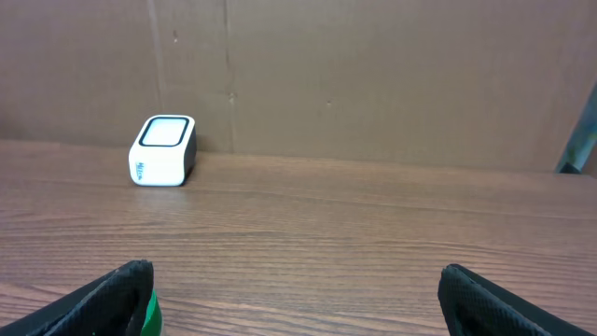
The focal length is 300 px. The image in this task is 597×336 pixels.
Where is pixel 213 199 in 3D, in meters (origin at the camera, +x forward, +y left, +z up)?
(0.479, 0.131, -0.051)

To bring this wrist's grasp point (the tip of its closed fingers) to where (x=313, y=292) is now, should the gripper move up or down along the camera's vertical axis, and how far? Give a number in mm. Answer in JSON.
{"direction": "down", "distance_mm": 98}

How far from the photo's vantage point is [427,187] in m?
0.54

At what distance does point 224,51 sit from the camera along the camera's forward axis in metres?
0.56

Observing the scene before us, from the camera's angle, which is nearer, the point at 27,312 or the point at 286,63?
the point at 27,312

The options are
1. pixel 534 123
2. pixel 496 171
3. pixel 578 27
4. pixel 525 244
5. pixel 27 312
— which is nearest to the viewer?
pixel 27 312

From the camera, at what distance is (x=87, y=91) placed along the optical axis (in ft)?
2.05

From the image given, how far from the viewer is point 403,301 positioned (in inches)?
12.32

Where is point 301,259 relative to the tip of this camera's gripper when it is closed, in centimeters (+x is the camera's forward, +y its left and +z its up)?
(26.9, -0.7, -7.6)

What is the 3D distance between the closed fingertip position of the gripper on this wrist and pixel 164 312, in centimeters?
25.7

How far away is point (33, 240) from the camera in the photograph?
37.7cm

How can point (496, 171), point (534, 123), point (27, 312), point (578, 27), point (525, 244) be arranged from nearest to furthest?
point (27, 312)
point (525, 244)
point (578, 27)
point (534, 123)
point (496, 171)

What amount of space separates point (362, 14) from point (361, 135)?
0.22 m

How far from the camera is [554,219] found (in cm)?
45.9

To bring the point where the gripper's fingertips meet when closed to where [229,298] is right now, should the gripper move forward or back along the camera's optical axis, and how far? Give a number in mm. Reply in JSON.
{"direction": "forward", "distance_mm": 215}

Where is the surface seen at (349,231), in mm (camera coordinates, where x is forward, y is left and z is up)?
(416, -73, -88)

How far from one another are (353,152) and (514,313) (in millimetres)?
571

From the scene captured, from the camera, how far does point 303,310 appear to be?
0.983 ft

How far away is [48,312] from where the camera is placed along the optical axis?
6.2 centimetres

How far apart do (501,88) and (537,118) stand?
0.10 metres

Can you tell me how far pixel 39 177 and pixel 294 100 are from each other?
18.56 inches

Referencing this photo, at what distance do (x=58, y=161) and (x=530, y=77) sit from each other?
2.934 feet

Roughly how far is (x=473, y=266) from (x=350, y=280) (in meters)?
0.16

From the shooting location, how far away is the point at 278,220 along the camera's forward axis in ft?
1.42

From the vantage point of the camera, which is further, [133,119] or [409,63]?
[133,119]

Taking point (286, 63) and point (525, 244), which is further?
point (286, 63)

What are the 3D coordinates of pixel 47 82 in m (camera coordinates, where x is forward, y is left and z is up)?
(0.627, 0.521, 0.176)
